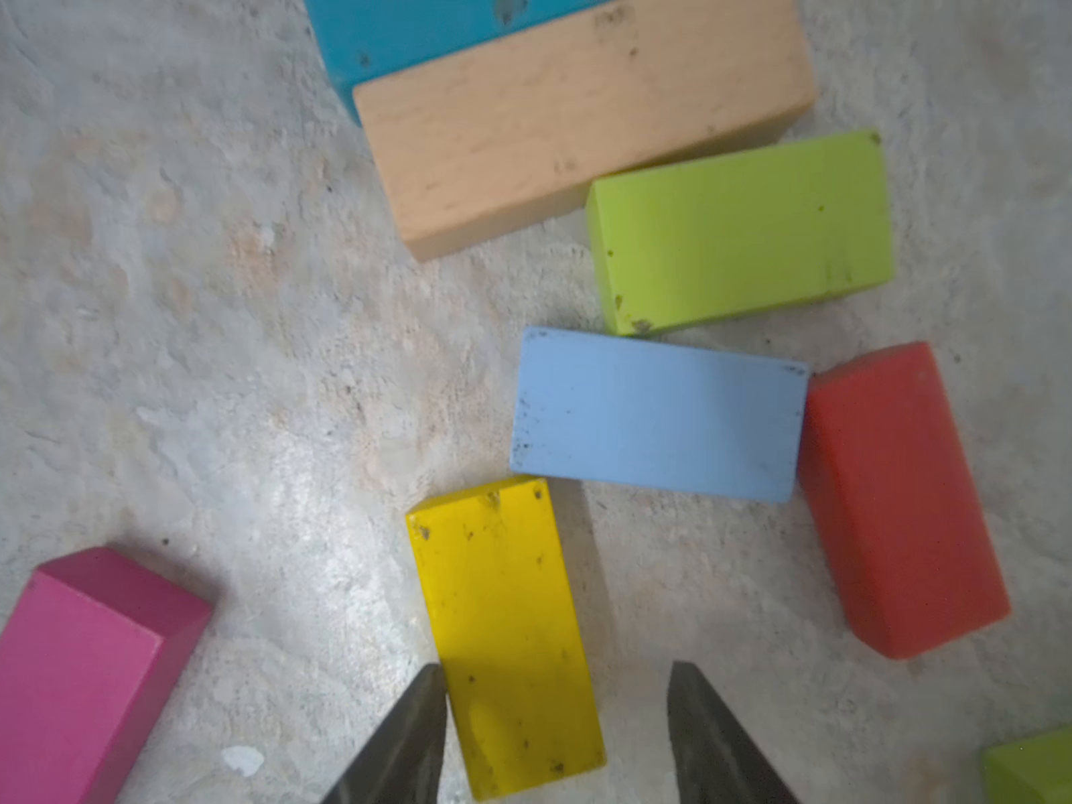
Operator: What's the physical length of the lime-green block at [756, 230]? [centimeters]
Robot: 6.4
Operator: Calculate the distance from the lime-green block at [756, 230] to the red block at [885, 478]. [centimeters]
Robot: 5.7
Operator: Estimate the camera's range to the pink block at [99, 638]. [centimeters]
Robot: 9.1
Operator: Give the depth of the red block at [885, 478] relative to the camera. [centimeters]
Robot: 9.7
